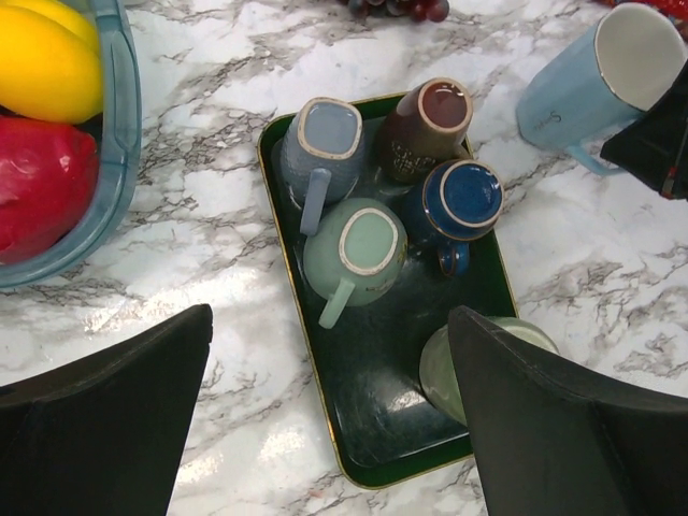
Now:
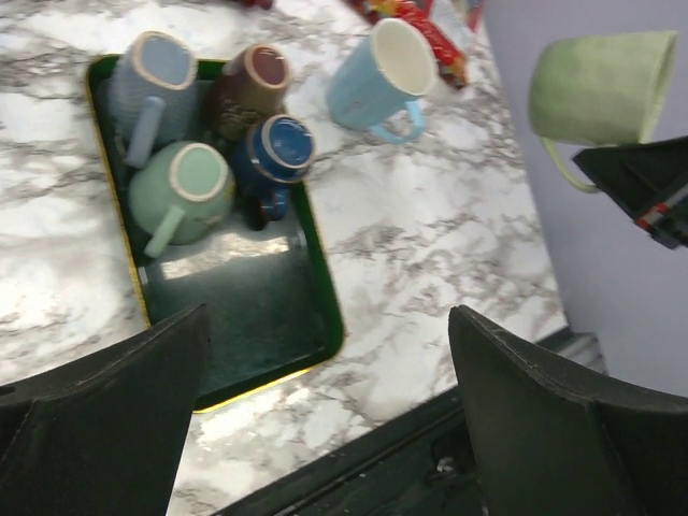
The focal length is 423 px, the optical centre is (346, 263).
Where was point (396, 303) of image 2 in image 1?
[608, 361]
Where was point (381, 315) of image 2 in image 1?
hidden
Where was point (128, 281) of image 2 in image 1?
[304, 346]
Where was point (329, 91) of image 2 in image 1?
[520, 103]
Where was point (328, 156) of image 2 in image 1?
[519, 182]
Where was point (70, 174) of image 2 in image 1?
[251, 242]
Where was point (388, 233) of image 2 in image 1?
[599, 271]
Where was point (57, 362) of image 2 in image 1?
[248, 425]
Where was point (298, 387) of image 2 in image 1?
hidden
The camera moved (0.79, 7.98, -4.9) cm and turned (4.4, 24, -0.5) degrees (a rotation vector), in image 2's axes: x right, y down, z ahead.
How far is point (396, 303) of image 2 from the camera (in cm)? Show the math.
In image 1: (608, 361)
Lens distortion: small
With the camera's turn undone = (608, 361) rotated by (-4.4, -24, 0.5) degrees = (405, 381)
Shift in y = 381 - 303 = 78 px
Pixels from centre = 381 - 263 = 118 px
Depth = (focal length · move down - pixels from centre · move ahead) / shift = (423 · 7.98 - 118 · (-4.9)) / 78 = (3375.54 - (-578.2)) / 78 = 3953.74 / 78 = 50.7 cm
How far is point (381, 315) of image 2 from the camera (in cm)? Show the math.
In image 1: hidden, so can't triangulate
Estimated depth ≈ 49.2 cm
